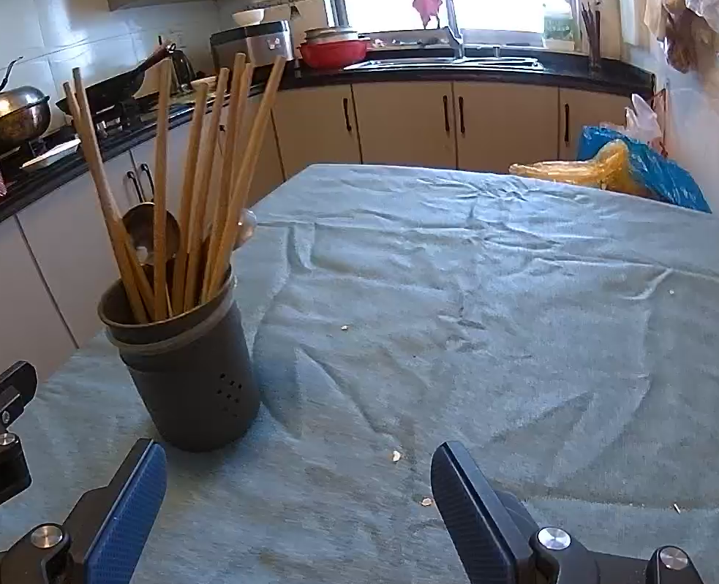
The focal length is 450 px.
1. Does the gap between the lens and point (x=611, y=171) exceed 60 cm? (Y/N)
Y
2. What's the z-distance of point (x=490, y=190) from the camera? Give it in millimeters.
580 mm
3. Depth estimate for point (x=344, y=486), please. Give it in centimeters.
23.4 cm
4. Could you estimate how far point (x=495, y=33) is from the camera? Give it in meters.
1.753 m
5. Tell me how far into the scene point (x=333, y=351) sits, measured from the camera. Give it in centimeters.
33.3 cm
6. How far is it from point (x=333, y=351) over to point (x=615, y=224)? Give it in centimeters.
39.2 cm
